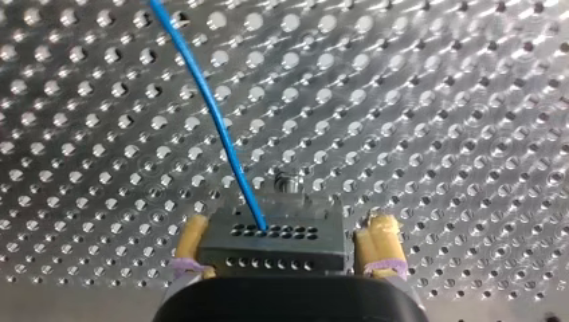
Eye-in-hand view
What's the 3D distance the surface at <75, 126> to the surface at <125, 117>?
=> 0.032 m
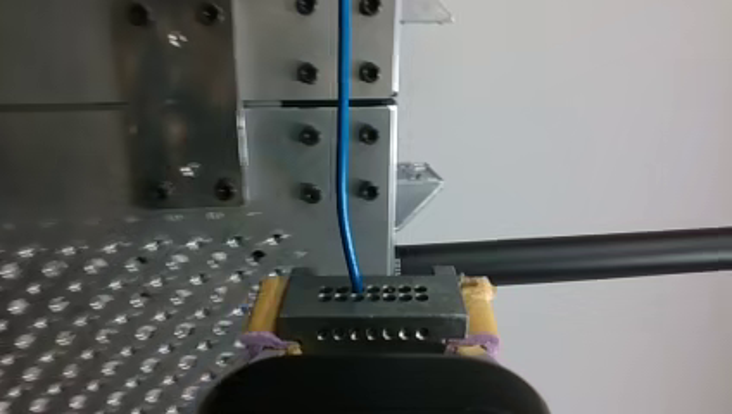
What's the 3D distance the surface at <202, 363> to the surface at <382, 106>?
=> 0.172 m
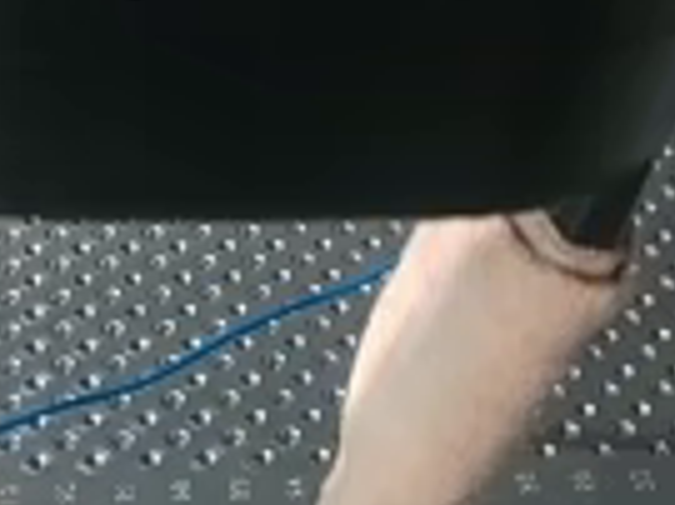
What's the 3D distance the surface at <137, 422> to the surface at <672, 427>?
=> 0.192 m
